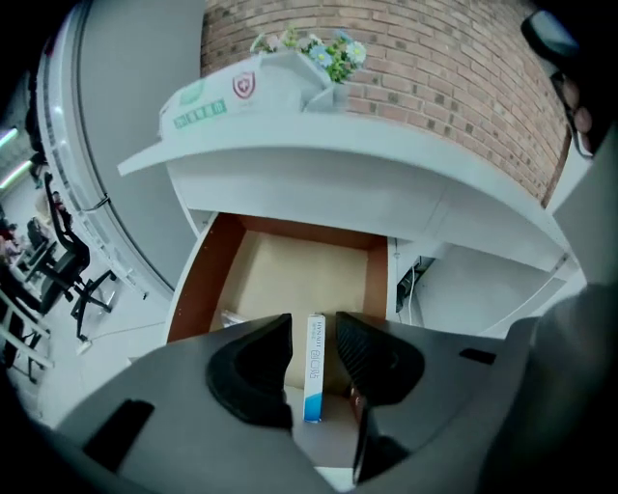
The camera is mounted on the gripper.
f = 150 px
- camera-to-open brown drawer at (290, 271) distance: 11.2 inches
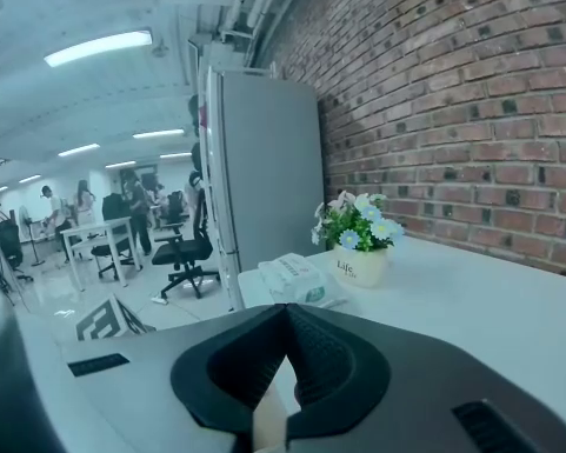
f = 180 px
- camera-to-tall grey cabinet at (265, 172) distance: 30.4 inches
